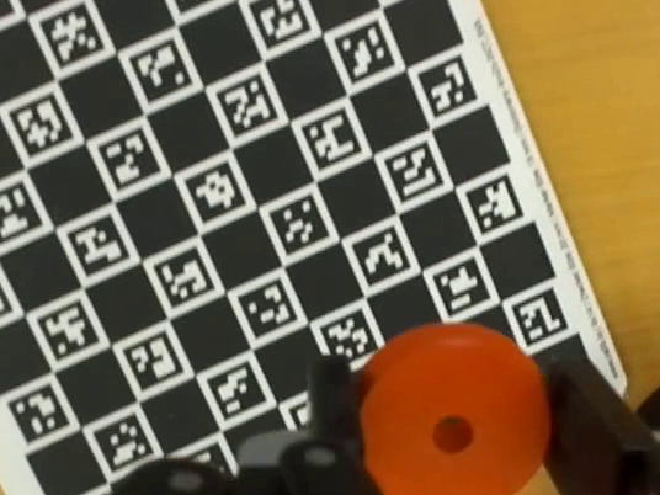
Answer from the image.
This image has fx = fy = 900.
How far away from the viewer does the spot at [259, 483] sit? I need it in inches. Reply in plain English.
The distance from the camera to the spot at [259, 483] is 4.9 in.
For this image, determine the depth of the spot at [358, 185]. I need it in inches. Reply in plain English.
Looking through the camera, the spot at [358, 185] is about 11.3 in away.
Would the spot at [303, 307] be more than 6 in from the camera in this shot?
Yes
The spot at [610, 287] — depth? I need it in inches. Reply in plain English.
The z-distance from the camera to the spot at [610, 287] is 12.1 in.
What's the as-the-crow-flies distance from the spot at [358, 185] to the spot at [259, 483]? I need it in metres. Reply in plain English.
In the real scene, the spot at [358, 185] and the spot at [259, 483] are separated by 0.170 m, point to point.
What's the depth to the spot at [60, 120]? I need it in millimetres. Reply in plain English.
The spot at [60, 120] sits 274 mm from the camera.
